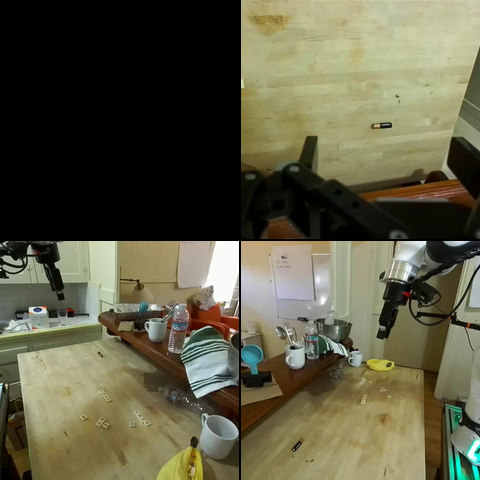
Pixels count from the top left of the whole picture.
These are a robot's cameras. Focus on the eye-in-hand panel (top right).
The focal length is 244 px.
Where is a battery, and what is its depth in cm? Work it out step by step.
Position in the image: (381, 125)
Edges: (371, 126), (392, 125)
Apparent span = sqrt((392 - 371)**2 + (126 - 125)**2) = 21 px
Physical span ~ 5.5 cm
Distance from the camera = focal length * physical span / apparent span = 244 * 5.5 / 21 = 63.9 cm
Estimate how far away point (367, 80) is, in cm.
54.8
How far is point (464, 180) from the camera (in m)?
0.14
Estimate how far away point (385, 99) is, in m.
0.58
